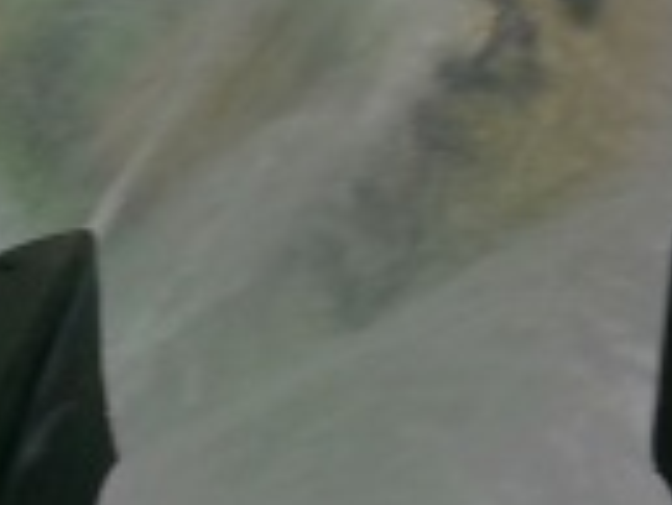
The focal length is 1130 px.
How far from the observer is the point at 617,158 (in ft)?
0.916

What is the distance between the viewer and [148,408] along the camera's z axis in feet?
0.753

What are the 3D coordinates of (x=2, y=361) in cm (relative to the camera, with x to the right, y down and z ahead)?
(-2.4, 0.8, 7.8)

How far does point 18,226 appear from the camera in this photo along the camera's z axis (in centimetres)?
23.5

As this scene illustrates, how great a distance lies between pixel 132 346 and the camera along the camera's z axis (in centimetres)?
23.6

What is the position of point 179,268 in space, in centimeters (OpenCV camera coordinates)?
(-3.5, 0.3, 24.7)

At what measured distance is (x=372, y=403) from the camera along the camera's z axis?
23.8 cm

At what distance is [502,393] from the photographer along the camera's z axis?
244 mm

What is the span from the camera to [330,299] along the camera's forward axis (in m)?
0.251

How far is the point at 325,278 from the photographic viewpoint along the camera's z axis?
25.3 cm

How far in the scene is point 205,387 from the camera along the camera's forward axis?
23.4cm
